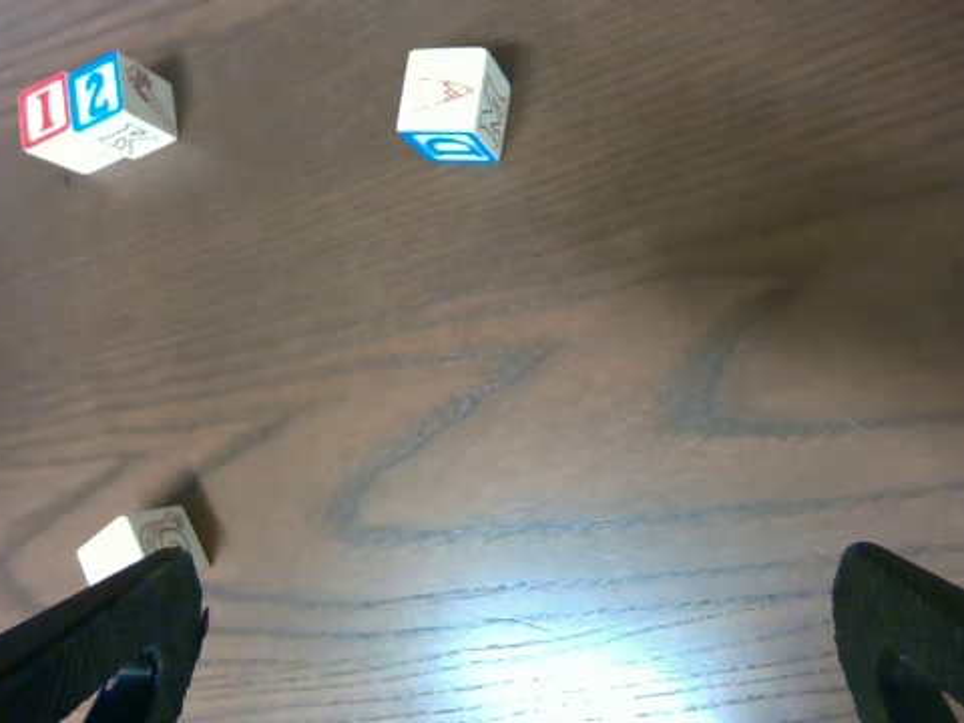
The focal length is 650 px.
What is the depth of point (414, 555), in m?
0.243
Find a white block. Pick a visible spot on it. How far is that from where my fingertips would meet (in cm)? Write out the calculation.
Where the fingertips would meet: pixel (506, 597), depth ≈ 9.5 cm
White block: pixel (454, 109), depth ≈ 22.3 cm
Ahead = object depth − fingertip depth = 22.3 − 9.5 = 12.8 cm
Right of the fingertips ≈ -1.8 cm
Down from the fingertips ≈ -12.0 cm
Total distance = √(ahead² + right² + down²) = √(12.8² + (-1.8)² + (-12.0)²) = 17.6 cm
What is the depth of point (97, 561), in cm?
25.2
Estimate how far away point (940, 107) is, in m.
0.200
